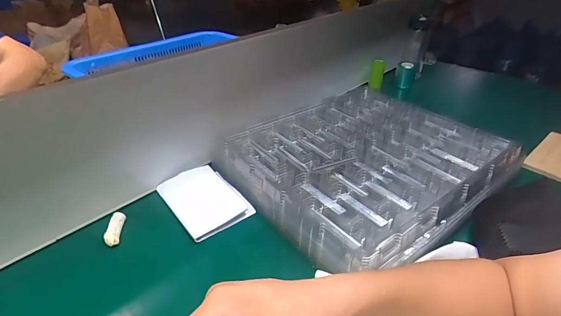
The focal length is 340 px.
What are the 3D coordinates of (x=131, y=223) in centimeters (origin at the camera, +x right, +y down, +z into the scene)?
(-23.6, 10.3, 53.5)

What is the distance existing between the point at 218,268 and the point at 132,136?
26.6 centimetres

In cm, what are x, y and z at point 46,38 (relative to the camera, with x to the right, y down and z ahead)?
(-134.2, -68.7, 194.7)

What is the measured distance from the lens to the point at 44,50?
184.9 cm

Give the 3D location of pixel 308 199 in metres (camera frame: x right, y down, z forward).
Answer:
(0.042, 0.062, 0.508)

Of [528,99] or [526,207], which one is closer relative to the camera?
[526,207]

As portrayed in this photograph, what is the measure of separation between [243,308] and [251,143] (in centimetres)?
44.7

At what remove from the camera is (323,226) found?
0.46 metres

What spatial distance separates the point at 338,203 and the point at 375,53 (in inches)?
28.56

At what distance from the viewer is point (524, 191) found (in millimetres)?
522

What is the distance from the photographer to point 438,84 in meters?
1.10

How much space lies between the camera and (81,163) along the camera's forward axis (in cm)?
51.6

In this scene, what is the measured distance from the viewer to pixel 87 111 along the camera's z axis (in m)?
0.49

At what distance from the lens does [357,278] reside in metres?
0.27

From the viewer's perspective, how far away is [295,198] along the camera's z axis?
50.8 cm

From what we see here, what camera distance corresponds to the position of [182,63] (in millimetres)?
560

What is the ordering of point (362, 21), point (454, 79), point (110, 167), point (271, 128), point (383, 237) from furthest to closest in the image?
point (454, 79), point (362, 21), point (271, 128), point (110, 167), point (383, 237)

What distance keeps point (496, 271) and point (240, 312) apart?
0.866 feet

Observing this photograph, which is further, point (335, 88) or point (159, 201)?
point (335, 88)

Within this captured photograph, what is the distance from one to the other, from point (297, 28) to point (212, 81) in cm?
22.8

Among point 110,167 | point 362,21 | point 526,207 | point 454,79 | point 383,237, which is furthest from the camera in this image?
point 454,79

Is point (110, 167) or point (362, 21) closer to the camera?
point (110, 167)

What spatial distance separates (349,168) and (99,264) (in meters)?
0.41
